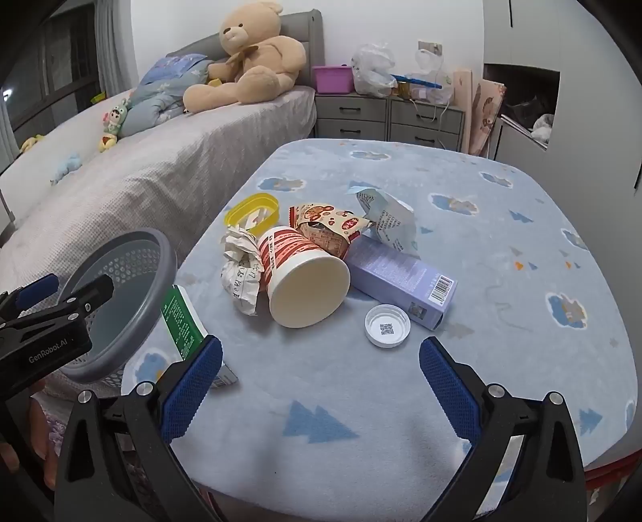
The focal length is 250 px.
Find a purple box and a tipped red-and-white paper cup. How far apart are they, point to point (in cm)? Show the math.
Purple box: at (397, 277), depth ≈ 21.3 cm
Tipped red-and-white paper cup: at (305, 277), depth ≈ 18.7 cm
Difference across the image ≈ 8.0 cm
Depth difference = 21.3 - 18.7 = 2.6 cm
Total distance = √(difference across the image² + depth difference²) = √(8.0² + 2.6²) = 8.4 cm
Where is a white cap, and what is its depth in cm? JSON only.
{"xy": [387, 325], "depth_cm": 21.5}
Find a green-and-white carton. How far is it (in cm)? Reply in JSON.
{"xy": [183, 325], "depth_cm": 16.8}
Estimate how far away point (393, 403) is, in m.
0.167
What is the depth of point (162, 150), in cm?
51.0
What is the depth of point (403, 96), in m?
1.206
